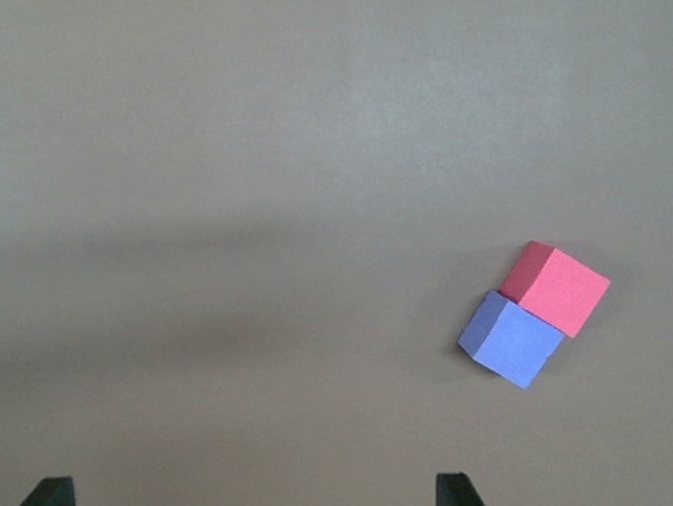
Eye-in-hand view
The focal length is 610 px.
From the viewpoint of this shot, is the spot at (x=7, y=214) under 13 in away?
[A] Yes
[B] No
[B]
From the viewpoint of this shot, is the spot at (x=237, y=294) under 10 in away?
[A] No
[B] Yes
[A]
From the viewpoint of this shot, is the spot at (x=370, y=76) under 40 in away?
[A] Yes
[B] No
[A]
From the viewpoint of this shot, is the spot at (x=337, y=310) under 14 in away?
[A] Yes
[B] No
[B]
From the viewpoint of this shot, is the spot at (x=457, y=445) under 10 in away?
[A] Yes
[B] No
[B]
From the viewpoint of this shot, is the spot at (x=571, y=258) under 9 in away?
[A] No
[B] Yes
[A]
